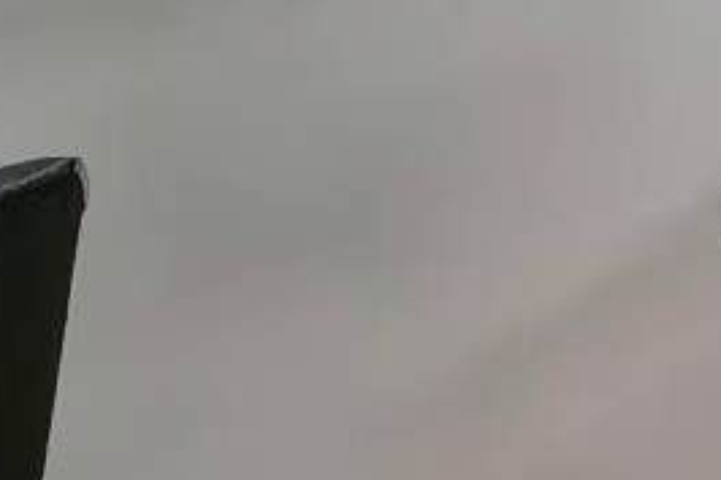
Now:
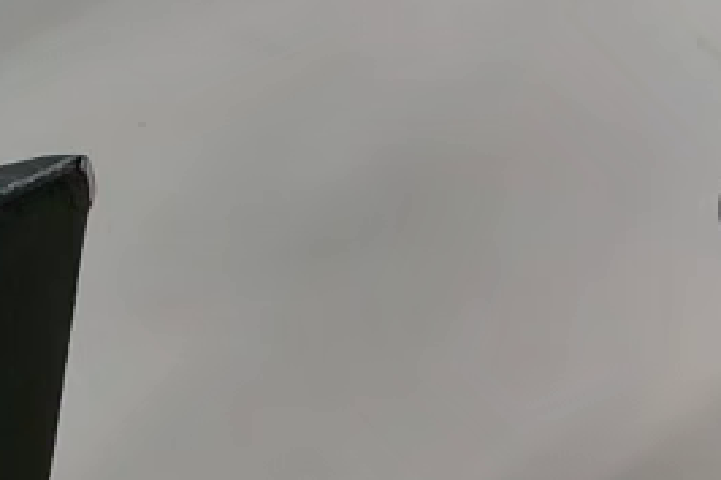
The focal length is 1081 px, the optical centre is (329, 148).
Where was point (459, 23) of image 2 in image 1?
[369, 36]
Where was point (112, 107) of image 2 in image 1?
[30, 78]
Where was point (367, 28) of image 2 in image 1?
[282, 31]
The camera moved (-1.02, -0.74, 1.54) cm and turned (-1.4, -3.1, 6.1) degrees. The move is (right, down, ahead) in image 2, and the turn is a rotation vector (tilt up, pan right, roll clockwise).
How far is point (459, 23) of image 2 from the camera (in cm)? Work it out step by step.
Same point in image 1: (369, 36)
Lens distortion: small
Corrected for the turn = (369, 36) rotated by (1.4, 3.1, -6.1) degrees = (414, 2)
Parallax in x = 414 - 459 = -45 px
Pixels from centre = 414 - 329 = 85 px
Depth = (focal length · move right - pixels from centre · move ahead) / parallax = (1081 · (-1.02) - 85 · 1.54) / (-45) = (-1102.62 - 130.9) / (-45) = -1233.52 / (-45) = 27.4 cm
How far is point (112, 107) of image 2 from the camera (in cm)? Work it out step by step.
Same point in image 1: (30, 78)
Lens distortion: small
Corrected for the turn = (30, 78) rotated by (1.4, 3.1, -6.1) degrees = (85, 81)
Parallax in x = 85 - 112 = -27 px
Pixels from centre = 85 - 329 = -244 px
Depth = (focal length · move right - pixels from centre · move ahead) / parallax = (1081 · (-1.02) - (-244) · 1.54) / (-27) = (-1102.62 - (-375.76)) / (-27) = -726.86 / (-27) = 26.9 cm
